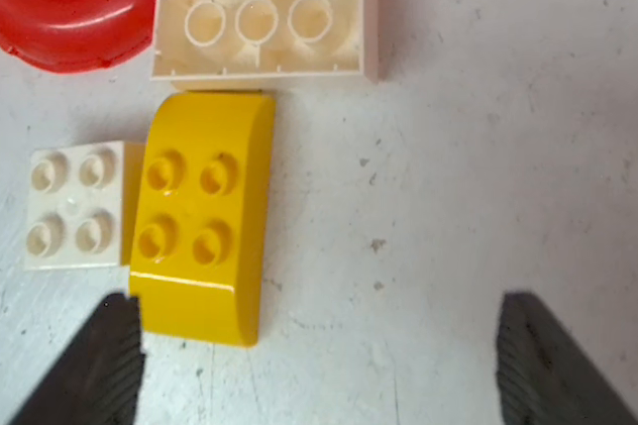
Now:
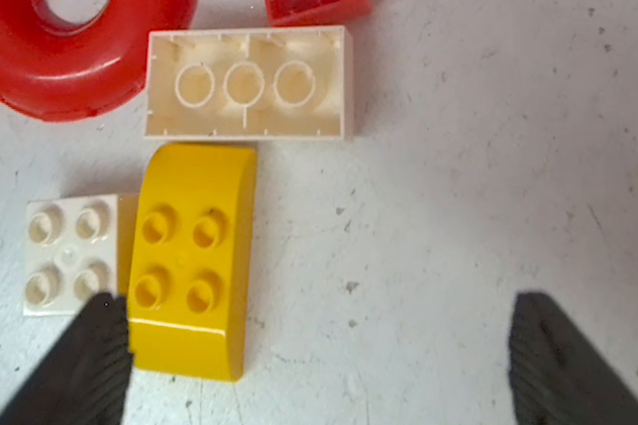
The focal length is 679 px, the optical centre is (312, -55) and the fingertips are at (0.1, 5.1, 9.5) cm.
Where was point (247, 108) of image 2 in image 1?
[260, 46]
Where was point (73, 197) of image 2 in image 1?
[79, 145]
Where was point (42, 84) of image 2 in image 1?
[53, 33]
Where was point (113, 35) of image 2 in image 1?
out of view
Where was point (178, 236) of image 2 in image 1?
[185, 183]
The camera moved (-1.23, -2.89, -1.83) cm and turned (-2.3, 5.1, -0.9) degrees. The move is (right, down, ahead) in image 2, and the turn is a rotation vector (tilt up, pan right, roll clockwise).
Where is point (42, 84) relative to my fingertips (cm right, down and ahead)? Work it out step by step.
Same point in image 1: (53, 33)
Lens distortion: small
Corrected for the turn = (53, 33) rotated by (2.3, -5.1, 0.9) degrees = (-19, 4)
Shift in y = 4 - 84 = -80 px
Pixels from centre = 4 - (-55) = 59 px
Depth = (focal length * move down - pixels from centre * move ahead) / shift = (679 * (-2.89) - 59 * (-1.83)) / (-80) = (-1962.31 - (-107.97)) / (-80) = -1854.34 / (-80) = 23.2 cm
Right of the camera ~ -9.2 cm
Down from the camera ~ 4.4 cm
Offset = (right, down, depth) - fingertips = (-9.2, 4.4, 23.2) - (0.1, 5.1, 9.5) = (-9.3, -0.7, 13.7) cm
If I closed now, would that point be between the fingertips? no
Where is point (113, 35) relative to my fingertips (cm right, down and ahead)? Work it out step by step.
Same point in image 1: out of view, so can't triangulate
Depth by eye ~ 23.6 cm
Right of the camera ~ -6.9 cm
Down from the camera ~ 2.9 cm
Offset = (right, down, depth) - fingertips = (-6.9, 2.9, 23.6) - (0.1, 5.1, 9.5) = (-7.0, -2.2, 14.1) cm
If I closed now, would that point be between the fingertips? no
